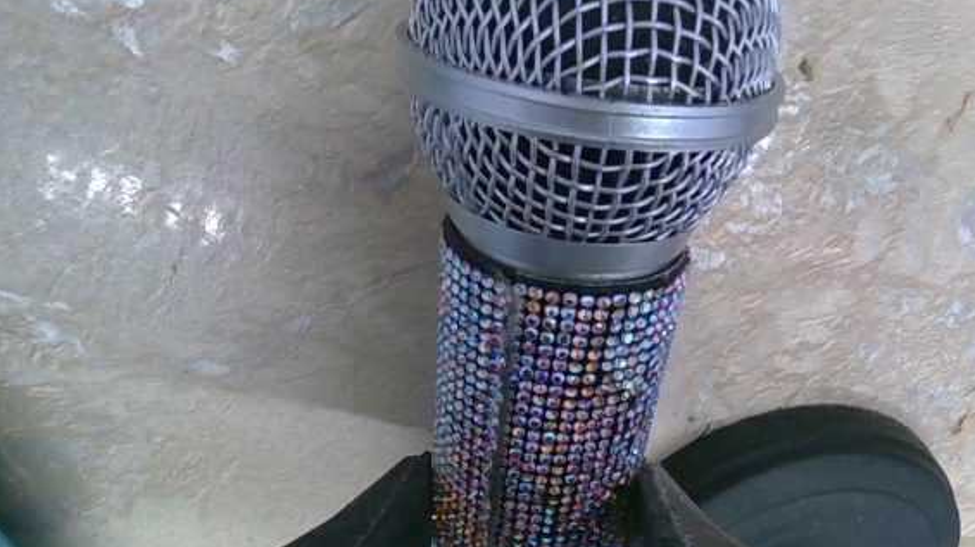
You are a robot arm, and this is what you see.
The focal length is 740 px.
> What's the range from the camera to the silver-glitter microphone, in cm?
About 8.1 centimeters.
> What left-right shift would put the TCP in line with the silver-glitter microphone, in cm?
1.0 centimeters to the right.
